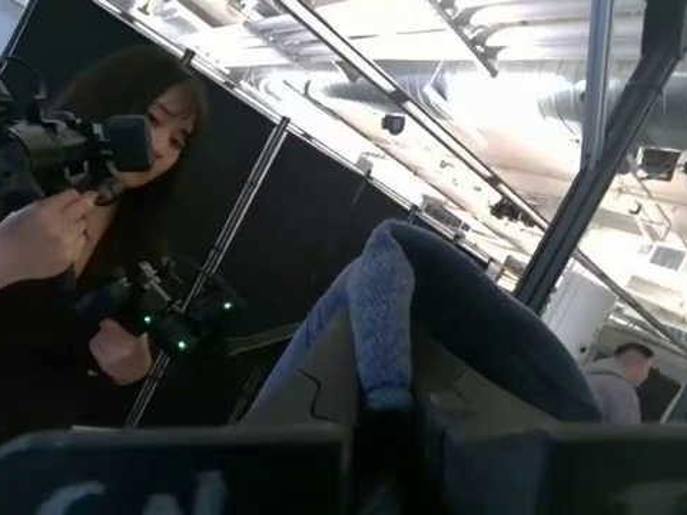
Prompt: Depth of the surface at <540, 252> from the viewer?
(a) 0.6 metres
(b) 1.0 metres
(c) 1.9 metres
Response: a

Prompt: How far is the surface at <550, 205> from where the picture was taken?
(a) 6.7 metres
(b) 3.2 metres
Response: b

Prompt: what is distance of the surface at <348, 229> to the camera
(a) 2.2 metres
(b) 1.4 metres
Response: a

Prompt: please estimate depth for the surface at <557, 73>
(a) 3.5 metres
(b) 2.0 metres
(c) 10.5 metres
(d) 6.0 metres
Response: b

Prompt: depth from camera for the surface at <505, 251>
(a) 7.9 metres
(b) 1.7 metres
(c) 3.6 metres
(d) 17.0 metres
Response: c

Prompt: Between the surface at <457, 195> and the surface at <624, 122>, which is at greater depth?
(a) the surface at <624, 122>
(b) the surface at <457, 195>
Response: b

